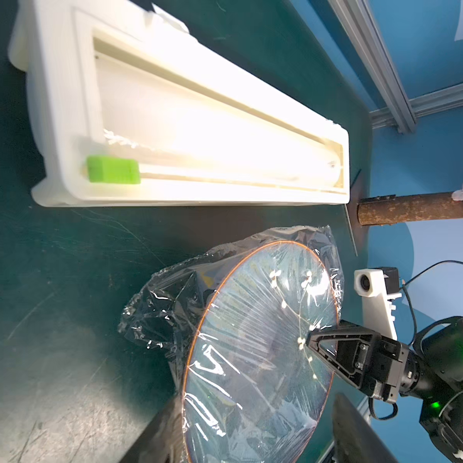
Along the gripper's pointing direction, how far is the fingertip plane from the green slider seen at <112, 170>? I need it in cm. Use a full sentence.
The approach-axis offset between the TCP and the green slider seen at <112, 170> is 5.8 centimetres.

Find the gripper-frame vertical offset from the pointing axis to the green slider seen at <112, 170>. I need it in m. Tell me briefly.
It's 0.061 metres up.

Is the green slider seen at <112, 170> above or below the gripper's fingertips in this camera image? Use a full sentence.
In the camera image, the green slider seen at <112, 170> is above the gripper's fingertips.

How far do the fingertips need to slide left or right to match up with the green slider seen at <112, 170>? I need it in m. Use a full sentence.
Seen from the wrist camera, the green slider seen at <112, 170> is offset from the fingertips by 0.068 metres to the left.

